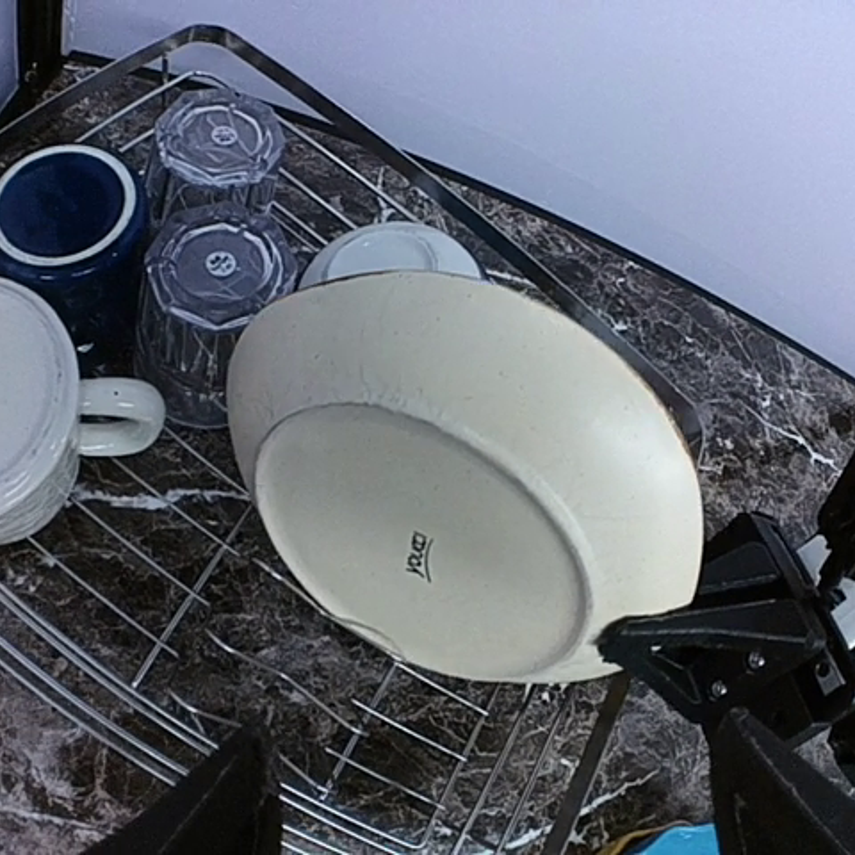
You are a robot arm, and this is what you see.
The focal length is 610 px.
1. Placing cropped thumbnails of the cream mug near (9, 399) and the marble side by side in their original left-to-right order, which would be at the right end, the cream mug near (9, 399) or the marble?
The marble.
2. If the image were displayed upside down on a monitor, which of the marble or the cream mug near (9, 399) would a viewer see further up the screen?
The marble.
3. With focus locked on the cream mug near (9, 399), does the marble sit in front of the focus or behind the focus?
Behind the focus.
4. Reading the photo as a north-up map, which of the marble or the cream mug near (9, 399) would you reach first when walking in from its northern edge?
The cream mug.
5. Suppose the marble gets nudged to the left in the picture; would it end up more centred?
No.
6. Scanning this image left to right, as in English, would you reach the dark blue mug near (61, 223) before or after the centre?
Before.
